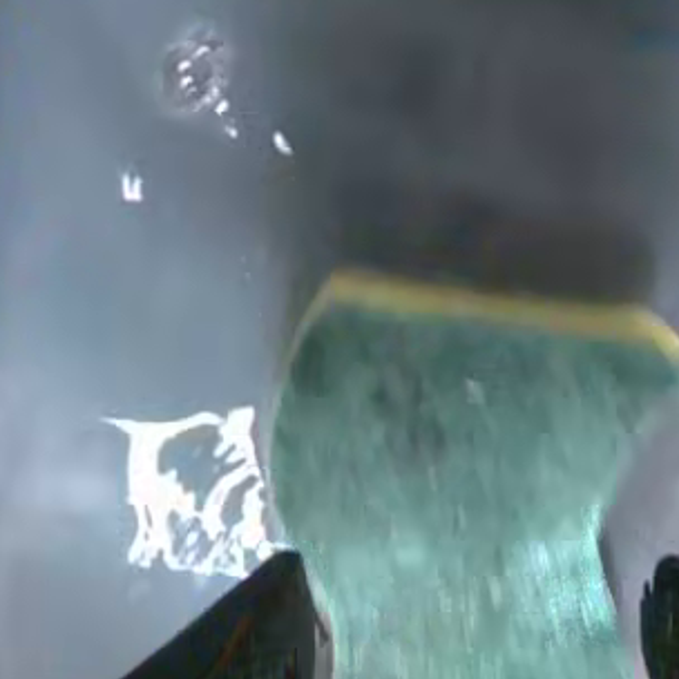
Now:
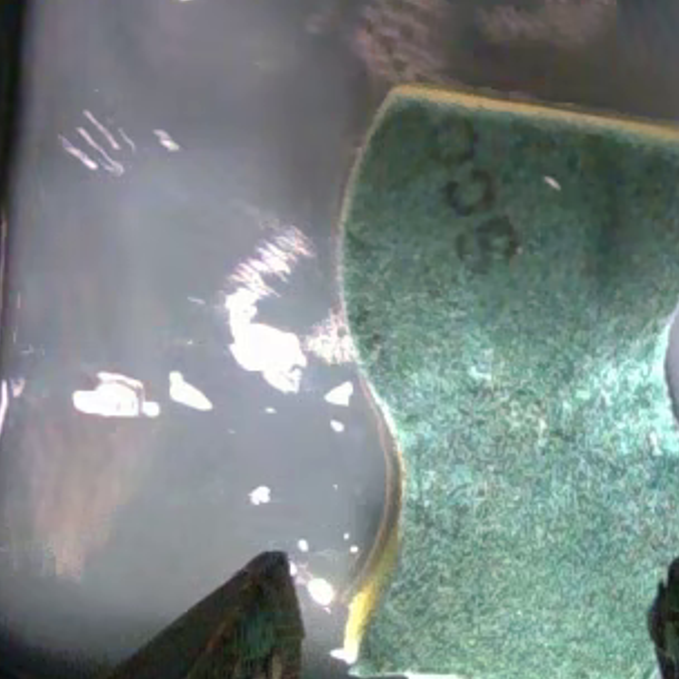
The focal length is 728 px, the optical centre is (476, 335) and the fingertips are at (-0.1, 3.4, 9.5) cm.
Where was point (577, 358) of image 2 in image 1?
[506, 543]
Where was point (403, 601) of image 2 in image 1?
out of view
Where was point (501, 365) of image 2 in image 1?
[429, 554]
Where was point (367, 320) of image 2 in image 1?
[295, 506]
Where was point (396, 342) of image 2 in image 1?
[325, 532]
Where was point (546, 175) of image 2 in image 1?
[473, 377]
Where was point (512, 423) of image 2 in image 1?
[441, 608]
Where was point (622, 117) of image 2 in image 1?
[548, 303]
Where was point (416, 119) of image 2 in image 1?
[347, 327]
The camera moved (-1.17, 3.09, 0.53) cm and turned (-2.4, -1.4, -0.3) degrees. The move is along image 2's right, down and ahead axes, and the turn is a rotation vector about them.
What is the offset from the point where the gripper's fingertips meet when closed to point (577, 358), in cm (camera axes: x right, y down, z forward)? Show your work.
In image 1: (506, 543)
Lens distortion: small
Corrected for the turn = (506, 543) rotated by (2.4, 1.4, 0.3) degrees = (522, 511)
Shift in y = 511 − 358 = 153 px
Pixels from centre = 511 − 335 = 176 px
Depth = (focal length × move down − pixels from centre × move ahead) ÷ shift = (728 × 3.09 − 176 × 0.53) ÷ 153 = (2249.52 − 93.28) ÷ 153 = 2156.24 ÷ 153 = 14.1 cm
Right of the camera = (x − centre x) × depth ÷ focal length = (577 − 476) × 14.1 ÷ 728 = 2.0 cm
Down from the camera = (y − centre y) × depth ÷ focal length = (358 − 335) × 14.1 ÷ 728 = 0.4 cm
Offset = (right, down, depth) − fingertips = (2.0, 0.4, 14.1) − (-0.1, 3.4, 9.5) = (2.1, -3.0, 4.6) cm
Between the fingers? no
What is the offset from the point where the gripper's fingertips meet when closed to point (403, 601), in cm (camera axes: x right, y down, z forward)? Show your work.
In image 1: out of view, so can't triangulate
Depth by eye ≈ 15.4 cm
Right of the camera = (x − centre x) × depth ÷ focal length = (403 − 476) × 15.4 ÷ 728 = -1.5 cm
Down from the camera = (y − centre y) × depth ÷ focal length = (601 − 335) × 15.4 ÷ 728 = 5.6 cm
Offset = (right, down, depth) − fingertips = (-1.5, 5.6, 15.4) − (-0.1, 3.4, 9.5) = (-1.4, 2.2, 5.9) cm
Between the fingers? no
